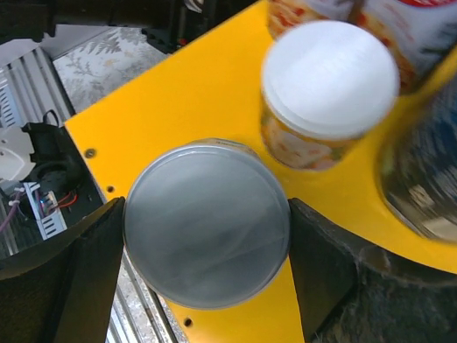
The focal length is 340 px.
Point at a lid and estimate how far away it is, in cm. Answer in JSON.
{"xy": [332, 77], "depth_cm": 17.0}
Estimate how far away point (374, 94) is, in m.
0.16
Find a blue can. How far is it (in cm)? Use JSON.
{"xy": [433, 167], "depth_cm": 15.9}
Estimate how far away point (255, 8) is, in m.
0.28
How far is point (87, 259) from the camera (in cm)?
9.2
